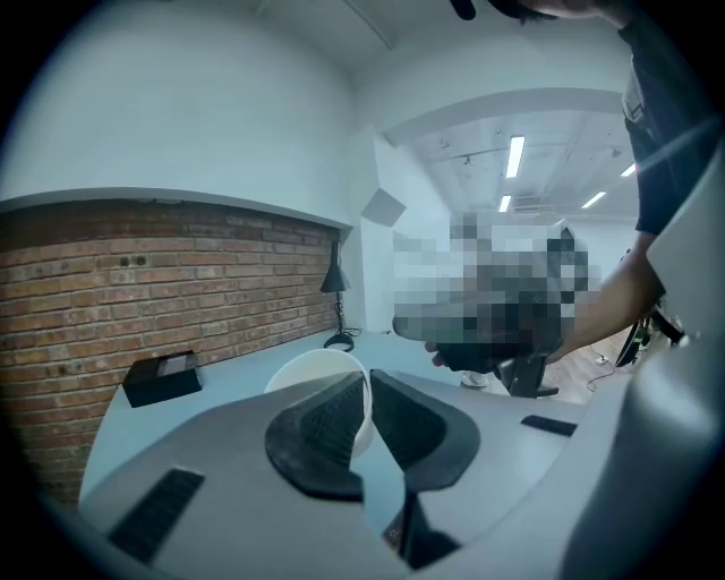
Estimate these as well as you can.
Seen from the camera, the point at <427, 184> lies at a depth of two hundred forty-two centimetres.
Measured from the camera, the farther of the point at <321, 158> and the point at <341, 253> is the point at <341, 253>.
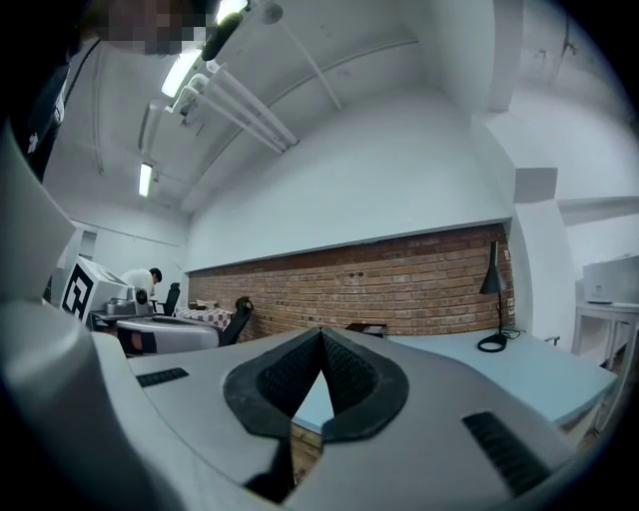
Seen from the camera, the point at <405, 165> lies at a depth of ninety-one centimetres.
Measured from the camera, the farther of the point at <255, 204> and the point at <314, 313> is the point at <255, 204>.
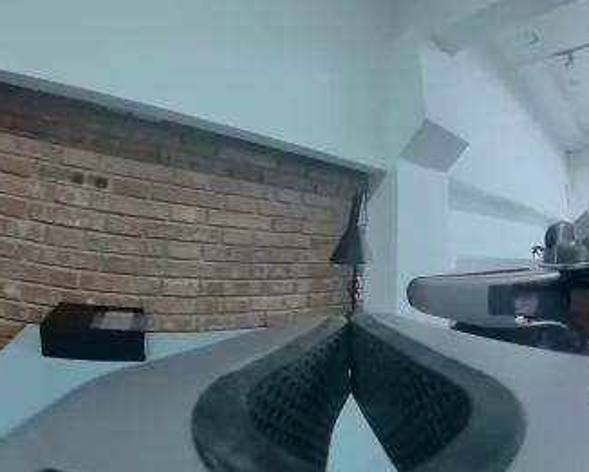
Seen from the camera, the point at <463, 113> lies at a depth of one hundred ten centimetres.
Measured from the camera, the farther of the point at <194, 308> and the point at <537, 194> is the point at <537, 194>.
